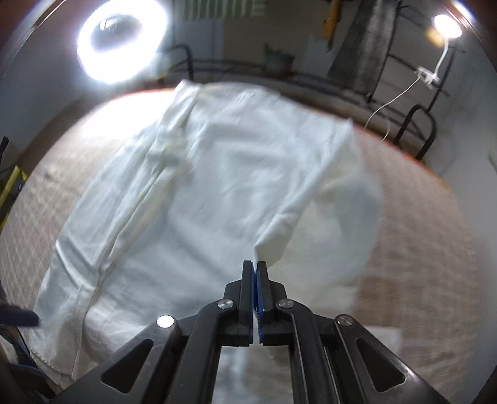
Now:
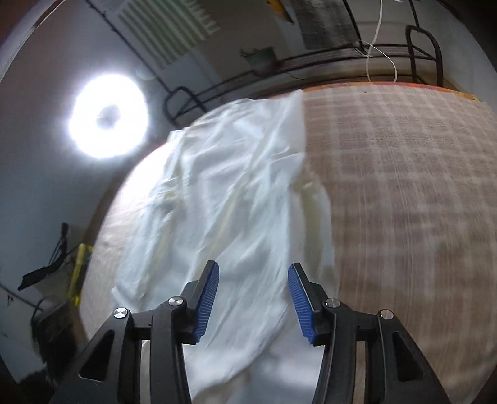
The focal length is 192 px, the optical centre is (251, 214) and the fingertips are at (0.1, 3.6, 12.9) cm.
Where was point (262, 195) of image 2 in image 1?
[296, 198]
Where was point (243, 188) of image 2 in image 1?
[272, 180]
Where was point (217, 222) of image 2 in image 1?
[238, 205]
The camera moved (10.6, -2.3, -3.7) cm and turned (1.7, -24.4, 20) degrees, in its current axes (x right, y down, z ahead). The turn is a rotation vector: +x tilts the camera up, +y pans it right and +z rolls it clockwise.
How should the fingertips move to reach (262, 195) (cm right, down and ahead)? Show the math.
Same point in image 1: (296, 198)
Lens distortion: small
Corrected for the turn = (296, 198) rotated by (-1.7, 24.4, -20) degrees = (386, 167)
Parallax in x = 386 - 262 = 124 px
Pixels from centre = 386 - 251 = 135 px
Depth = (focal length · move right - pixels from centre · move ahead) / parallax = (192 · 10.6 - 135 · (-3.7)) / 124 = (2035.2 - (-499.5)) / 124 = 2534.7 / 124 = 20.4 cm
Right of the camera = (x - centre x) · depth / focal length = (262 - 251) · 20.4 / 192 = 1.2 cm
Down from the camera = (y - centre y) · depth / focal length = (195 - 214) · 20.4 / 192 = -2.0 cm
Offset = (right, down, depth) - fingertips = (1.2, -2.0, 20.4) - (0.1, 3.6, 12.9) = (1.1, -5.6, 7.5) cm
Between the fingers? no
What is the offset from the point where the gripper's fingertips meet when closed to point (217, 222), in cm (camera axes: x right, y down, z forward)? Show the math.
Same point in image 1: (238, 205)
Lens distortion: small
Corrected for the turn = (238, 205) rotated by (-1.7, 24.4, -20) degrees = (320, 201)
Parallax in x = 320 - 217 = 103 px
Pixels from centre = 320 - 251 = 69 px
Depth = (focal length · move right - pixels from centre · move ahead) / parallax = (192 · 10.6 - 69 · (-3.7)) / 103 = (2035.2 - (-255.3)) / 103 = 2290.5 / 103 = 22.2 cm
Right of the camera = (x - centre x) · depth / focal length = (217 - 251) · 22.2 / 192 = -3.9 cm
Down from the camera = (y - centre y) · depth / focal length = (222 - 214) · 22.2 / 192 = 0.9 cm
Offset = (right, down, depth) - fingertips = (-3.9, 0.9, 22.2) - (0.1, 3.6, 12.9) = (-4.0, -2.7, 9.3) cm
Between the fingers? no
